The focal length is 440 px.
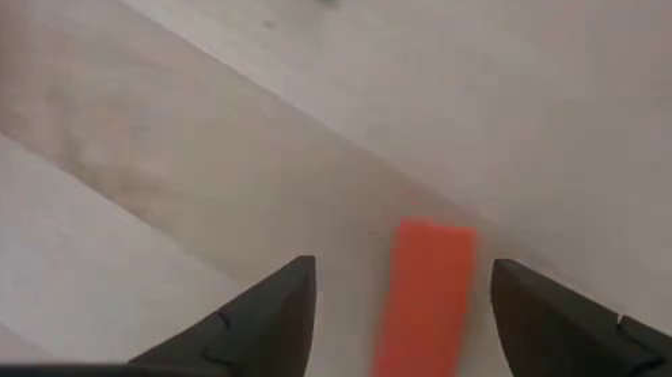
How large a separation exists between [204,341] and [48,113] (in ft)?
0.32

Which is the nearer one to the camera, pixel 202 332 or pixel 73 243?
pixel 202 332

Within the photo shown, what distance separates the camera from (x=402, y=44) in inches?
4.53

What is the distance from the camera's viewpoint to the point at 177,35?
123 mm

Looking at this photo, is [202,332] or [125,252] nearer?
[202,332]

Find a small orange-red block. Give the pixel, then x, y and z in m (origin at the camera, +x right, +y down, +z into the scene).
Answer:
[422, 311], at (0.022, 0.031, 0.109)

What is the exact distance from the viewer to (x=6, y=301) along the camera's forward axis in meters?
0.13

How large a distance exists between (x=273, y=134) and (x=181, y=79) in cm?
3.0

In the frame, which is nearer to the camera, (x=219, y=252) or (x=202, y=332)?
(x=202, y=332)

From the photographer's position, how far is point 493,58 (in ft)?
0.37

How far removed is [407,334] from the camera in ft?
0.36

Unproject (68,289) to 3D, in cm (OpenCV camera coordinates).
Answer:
(-7.4, 2.8, 12.5)

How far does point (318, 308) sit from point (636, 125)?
0.10 meters

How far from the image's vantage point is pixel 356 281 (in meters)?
0.12

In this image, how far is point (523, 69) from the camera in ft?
0.36

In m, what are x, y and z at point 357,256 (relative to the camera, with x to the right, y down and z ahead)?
(0.006, 0.018, 0.115)

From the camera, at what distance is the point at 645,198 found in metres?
0.10

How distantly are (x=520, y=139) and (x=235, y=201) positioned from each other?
7.7 cm
